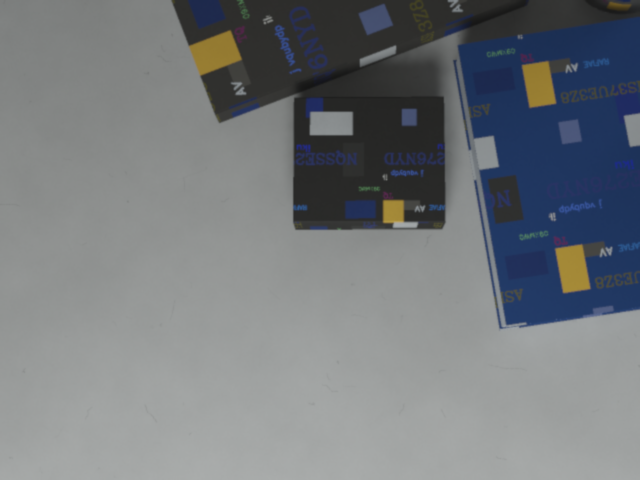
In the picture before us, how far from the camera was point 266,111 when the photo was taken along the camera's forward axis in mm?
718

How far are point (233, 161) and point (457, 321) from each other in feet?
0.555

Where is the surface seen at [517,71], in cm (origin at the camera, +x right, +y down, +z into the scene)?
(11.7, -10.0, 68.4)

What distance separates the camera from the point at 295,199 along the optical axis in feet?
2.229

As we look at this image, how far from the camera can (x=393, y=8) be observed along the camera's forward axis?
70.1cm

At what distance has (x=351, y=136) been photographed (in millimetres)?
684

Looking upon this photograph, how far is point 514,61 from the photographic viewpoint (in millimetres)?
685

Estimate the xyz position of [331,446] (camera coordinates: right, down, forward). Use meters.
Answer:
(0.007, 0.123, 0.687)

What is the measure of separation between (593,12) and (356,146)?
0.580ft

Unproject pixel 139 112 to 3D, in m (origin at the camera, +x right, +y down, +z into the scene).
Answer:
(-0.113, -0.080, 0.720)

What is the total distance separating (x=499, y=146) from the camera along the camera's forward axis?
67.7 centimetres

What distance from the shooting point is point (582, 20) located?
0.720m

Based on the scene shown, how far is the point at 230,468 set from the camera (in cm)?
68.7

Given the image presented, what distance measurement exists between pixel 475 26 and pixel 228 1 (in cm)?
15.5

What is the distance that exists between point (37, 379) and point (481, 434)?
26.9 centimetres

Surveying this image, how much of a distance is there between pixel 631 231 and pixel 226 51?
0.865 feet

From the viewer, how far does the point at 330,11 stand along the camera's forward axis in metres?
0.702

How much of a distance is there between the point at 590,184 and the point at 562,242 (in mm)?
38

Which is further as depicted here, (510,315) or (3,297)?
(3,297)
